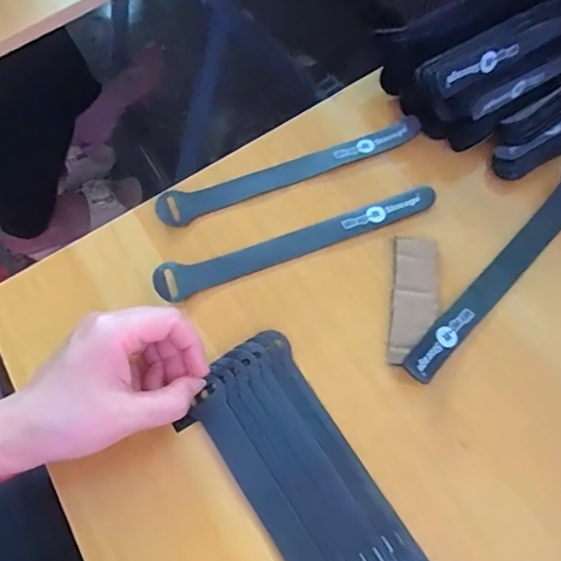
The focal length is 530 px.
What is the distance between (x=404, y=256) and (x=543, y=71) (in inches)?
7.00

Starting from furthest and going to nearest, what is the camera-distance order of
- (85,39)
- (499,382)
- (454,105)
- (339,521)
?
(85,39) → (454,105) → (499,382) → (339,521)

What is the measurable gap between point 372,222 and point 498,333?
0.110 metres

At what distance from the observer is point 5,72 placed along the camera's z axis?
23.12 inches

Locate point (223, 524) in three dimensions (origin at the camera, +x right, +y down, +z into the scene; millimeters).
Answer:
(-33, 143, 311)

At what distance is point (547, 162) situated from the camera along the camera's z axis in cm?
38.6

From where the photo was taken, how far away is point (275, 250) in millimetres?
366

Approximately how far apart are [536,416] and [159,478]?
0.747 feet

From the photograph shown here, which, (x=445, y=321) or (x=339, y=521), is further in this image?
(x=445, y=321)

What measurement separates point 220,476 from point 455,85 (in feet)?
0.968

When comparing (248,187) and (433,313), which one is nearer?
(433,313)

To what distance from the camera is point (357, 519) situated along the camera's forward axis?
291mm

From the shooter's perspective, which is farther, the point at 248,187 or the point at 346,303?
the point at 248,187

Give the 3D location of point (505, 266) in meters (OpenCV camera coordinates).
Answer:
(0.150, -0.009, 0.354)

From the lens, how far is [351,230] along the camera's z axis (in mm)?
369

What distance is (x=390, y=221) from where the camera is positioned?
0.370 metres

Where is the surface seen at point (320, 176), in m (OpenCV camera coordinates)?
(0.029, -0.077, 0.392)

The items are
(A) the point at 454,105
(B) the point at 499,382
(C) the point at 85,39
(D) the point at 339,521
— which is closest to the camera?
(D) the point at 339,521

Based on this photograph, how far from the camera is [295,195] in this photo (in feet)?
1.264

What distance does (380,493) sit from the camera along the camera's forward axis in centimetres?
29.8

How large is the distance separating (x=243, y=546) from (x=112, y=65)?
89.0cm

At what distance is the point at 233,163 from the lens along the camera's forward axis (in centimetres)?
40.5

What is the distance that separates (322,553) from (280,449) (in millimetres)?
59
